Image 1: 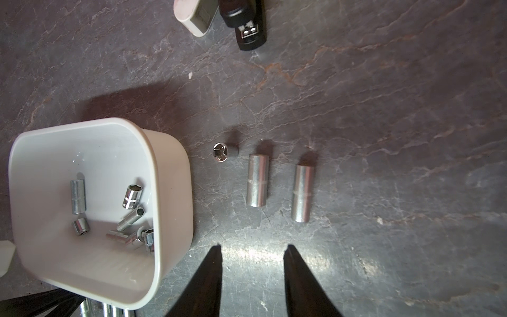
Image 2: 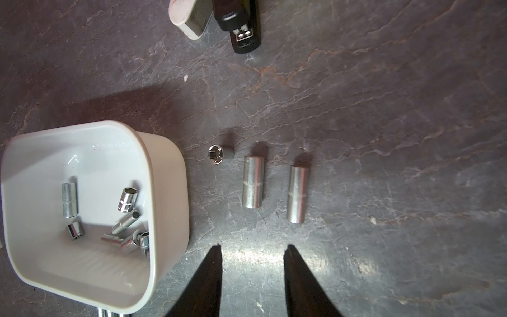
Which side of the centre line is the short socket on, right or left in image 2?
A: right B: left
B
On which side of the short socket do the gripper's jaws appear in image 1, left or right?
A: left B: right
B
